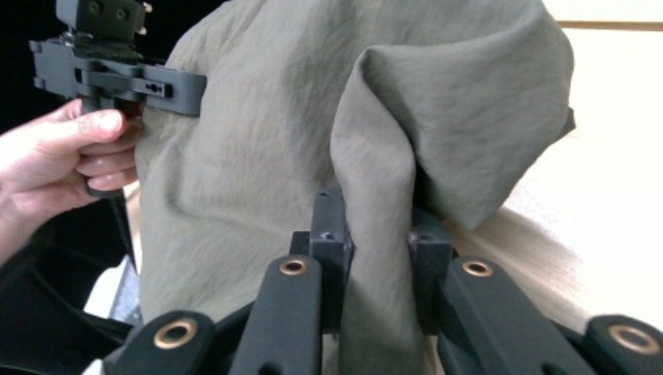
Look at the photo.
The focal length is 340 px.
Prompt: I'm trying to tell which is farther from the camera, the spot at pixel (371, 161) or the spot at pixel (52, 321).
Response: spot at pixel (52, 321)

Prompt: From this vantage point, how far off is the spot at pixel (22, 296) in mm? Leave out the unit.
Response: 374

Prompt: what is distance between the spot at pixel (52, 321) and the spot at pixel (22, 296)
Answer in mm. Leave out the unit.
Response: 44

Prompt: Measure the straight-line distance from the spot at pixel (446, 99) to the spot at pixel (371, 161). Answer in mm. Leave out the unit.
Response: 23

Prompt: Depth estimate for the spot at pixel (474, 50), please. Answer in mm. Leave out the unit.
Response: 77

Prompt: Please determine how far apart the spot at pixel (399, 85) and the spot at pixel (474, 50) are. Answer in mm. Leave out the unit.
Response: 18

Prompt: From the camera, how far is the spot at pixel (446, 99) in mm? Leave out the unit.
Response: 80

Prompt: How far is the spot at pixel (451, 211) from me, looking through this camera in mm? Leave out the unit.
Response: 92

